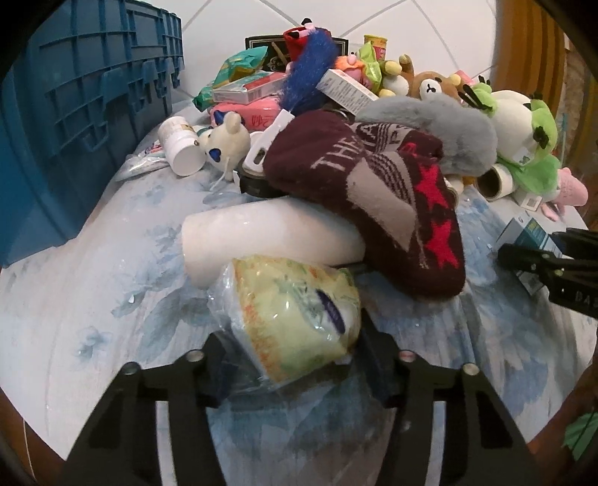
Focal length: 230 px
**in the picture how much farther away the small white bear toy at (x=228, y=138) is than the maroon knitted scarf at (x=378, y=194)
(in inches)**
3.1

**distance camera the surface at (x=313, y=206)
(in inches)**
4.4

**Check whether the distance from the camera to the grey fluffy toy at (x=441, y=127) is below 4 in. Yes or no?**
no

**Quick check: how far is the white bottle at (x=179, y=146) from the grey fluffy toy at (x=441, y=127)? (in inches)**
10.5

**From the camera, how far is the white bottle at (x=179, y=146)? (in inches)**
7.9

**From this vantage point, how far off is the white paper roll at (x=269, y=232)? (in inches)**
4.3

